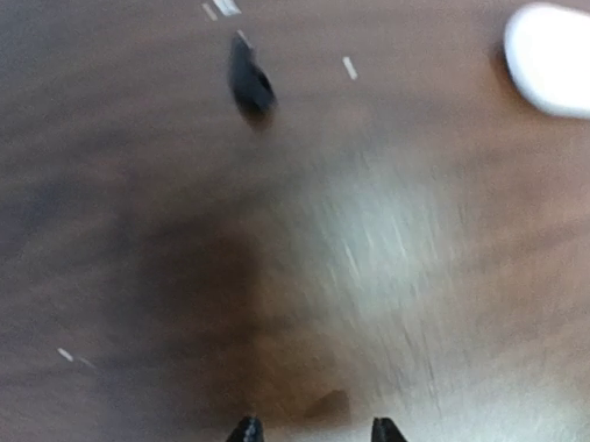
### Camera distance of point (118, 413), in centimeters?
Roughly 11.6 centimeters.

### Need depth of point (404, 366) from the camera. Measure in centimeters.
Roughly 11.7 centimeters.

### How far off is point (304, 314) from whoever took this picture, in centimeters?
Roughly 11.9 centimeters.

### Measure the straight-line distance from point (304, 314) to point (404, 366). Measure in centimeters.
Roughly 3.7 centimeters.

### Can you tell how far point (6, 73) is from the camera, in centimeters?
Roughly 13.2 centimeters.

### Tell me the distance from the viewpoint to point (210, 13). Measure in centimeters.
Roughly 13.2 centimeters.

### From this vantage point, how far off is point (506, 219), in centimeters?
Roughly 12.2 centimeters.

